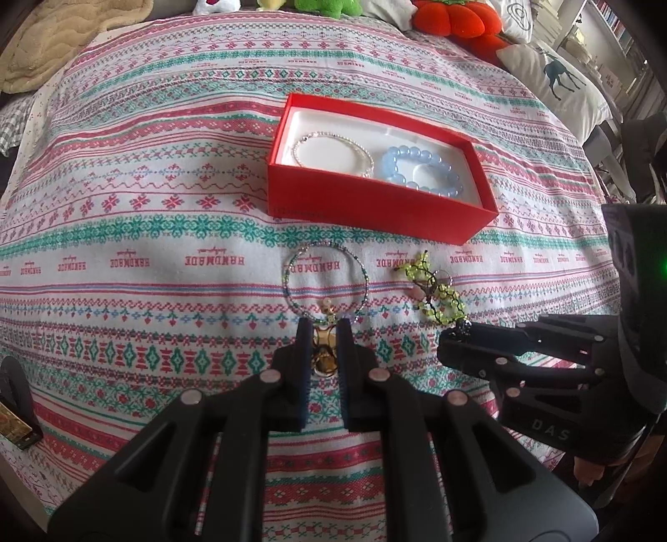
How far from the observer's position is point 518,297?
20.8 cm

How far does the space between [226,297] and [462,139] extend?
246 millimetres

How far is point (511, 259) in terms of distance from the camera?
0.220m

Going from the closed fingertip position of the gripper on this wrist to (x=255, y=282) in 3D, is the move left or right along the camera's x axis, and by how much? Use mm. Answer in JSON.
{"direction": "left", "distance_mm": 44}

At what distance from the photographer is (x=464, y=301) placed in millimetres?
194

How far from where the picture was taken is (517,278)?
0.213 metres

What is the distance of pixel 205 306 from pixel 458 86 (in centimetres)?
50.2

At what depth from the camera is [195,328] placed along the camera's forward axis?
0.479 ft

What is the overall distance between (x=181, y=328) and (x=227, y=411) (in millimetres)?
100

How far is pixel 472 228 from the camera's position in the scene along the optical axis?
186 mm

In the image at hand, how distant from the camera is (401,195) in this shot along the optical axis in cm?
16.0

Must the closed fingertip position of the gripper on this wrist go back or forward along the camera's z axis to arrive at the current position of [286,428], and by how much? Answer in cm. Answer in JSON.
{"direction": "back", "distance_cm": 6.4}

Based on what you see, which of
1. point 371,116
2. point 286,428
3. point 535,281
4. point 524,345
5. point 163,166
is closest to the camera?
point 286,428

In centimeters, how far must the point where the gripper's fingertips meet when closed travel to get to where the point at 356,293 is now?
5.7

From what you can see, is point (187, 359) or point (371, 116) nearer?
point (187, 359)

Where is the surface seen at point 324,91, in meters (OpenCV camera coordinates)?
(0.002, -0.196, 0.245)

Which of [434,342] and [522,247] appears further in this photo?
[522,247]

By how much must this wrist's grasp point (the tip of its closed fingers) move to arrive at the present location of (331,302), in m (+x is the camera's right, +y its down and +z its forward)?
(0.006, -0.007, 0.045)

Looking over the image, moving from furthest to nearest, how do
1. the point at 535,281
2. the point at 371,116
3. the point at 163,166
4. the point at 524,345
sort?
the point at 535,281, the point at 371,116, the point at 163,166, the point at 524,345

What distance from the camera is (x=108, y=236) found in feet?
0.463

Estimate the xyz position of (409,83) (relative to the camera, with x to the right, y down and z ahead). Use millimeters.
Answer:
(135, -280, 310)

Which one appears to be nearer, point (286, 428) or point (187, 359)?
point (286, 428)

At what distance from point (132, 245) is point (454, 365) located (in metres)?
0.232

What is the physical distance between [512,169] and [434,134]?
0.195m

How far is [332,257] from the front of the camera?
18.6 centimetres

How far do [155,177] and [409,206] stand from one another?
19.8 cm

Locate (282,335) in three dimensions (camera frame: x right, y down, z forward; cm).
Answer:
(-2.5, 4.6, 15.6)
